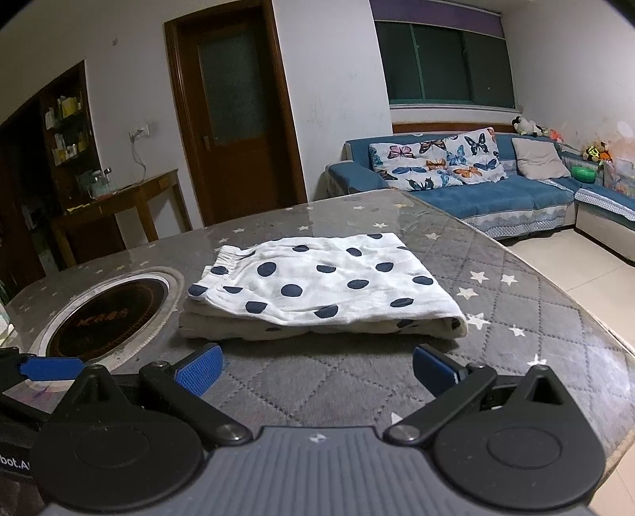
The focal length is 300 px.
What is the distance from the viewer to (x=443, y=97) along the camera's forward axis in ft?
8.493

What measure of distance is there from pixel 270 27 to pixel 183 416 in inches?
96.89

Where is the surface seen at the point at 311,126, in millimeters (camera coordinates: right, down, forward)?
(-44, -1132, 2043)

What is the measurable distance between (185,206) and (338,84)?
5.102 ft

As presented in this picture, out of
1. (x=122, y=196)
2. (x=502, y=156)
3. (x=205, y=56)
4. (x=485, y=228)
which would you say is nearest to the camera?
(x=122, y=196)

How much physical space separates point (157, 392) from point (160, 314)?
321mm

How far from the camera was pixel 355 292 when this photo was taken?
0.865 feet

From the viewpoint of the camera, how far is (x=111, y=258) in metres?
0.615

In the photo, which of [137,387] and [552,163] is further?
[552,163]

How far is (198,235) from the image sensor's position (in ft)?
2.023

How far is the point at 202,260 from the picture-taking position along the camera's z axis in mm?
479

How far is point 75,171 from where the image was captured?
76.93 inches

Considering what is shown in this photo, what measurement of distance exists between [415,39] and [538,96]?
5.034ft

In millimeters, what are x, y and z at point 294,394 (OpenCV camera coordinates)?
(-17, 89, 207)

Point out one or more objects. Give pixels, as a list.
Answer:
- shelves [68, 119]

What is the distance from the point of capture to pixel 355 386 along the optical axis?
206 millimetres

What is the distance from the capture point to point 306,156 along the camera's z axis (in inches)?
84.61

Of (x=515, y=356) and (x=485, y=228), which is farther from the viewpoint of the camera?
(x=485, y=228)
